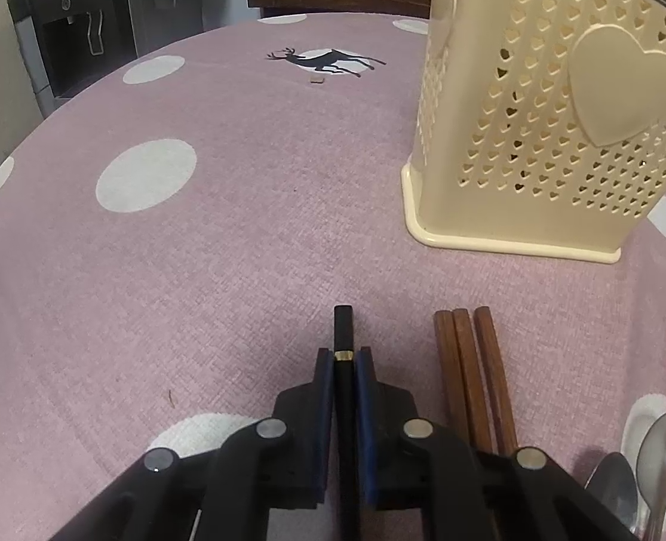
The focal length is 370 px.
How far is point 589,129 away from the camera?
0.106 m

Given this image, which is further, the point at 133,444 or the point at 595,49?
the point at 133,444

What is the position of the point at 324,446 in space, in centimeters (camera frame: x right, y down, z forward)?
(-0.2, 3.9, 7.5)

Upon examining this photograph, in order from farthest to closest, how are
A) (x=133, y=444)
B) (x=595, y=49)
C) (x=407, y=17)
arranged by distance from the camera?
(x=407, y=17) > (x=133, y=444) > (x=595, y=49)

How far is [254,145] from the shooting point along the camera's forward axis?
216mm

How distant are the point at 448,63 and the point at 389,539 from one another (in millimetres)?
160

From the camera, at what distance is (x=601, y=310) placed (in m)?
0.148

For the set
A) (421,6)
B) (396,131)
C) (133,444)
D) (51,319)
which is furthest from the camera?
(421,6)

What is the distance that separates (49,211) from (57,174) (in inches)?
1.69

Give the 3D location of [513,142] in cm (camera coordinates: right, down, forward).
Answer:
(6.8, -4.9, 12.1)

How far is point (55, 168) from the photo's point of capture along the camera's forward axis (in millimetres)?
208

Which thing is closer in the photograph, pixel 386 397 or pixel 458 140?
pixel 386 397

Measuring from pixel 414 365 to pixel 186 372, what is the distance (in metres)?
0.087

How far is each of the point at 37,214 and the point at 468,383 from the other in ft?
0.858

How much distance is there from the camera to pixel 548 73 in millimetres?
93

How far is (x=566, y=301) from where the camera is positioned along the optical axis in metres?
0.151

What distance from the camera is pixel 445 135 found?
0.413 ft

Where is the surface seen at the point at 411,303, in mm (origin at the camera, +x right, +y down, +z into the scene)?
(33, 14, 150)

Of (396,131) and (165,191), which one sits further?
(396,131)

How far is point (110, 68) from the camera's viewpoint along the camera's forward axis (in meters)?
0.582

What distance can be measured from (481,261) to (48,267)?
0.226 metres

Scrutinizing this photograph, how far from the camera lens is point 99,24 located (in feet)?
1.618
